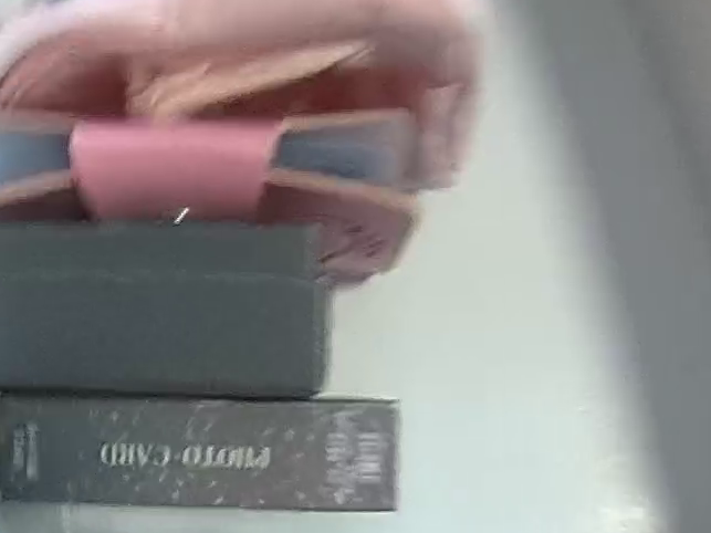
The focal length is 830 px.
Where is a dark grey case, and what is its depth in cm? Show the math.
Pixel: (142, 314)
Edges: (140, 396), (143, 222)
Span in the image = sqrt((143 - 140)**2 + (396 - 222)**2) = 174 px
Real span ~ 3.9 cm
Distance from the camera = focal length * real span / span in the image = 830 * 3.9 / 174 = 18.6 cm
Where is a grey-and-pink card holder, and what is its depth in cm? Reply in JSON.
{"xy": [164, 170], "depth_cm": 17.4}
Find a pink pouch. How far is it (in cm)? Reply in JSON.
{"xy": [274, 4], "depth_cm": 16.0}
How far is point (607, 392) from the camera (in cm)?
28.0
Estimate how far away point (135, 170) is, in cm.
17.3
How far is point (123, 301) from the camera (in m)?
0.180
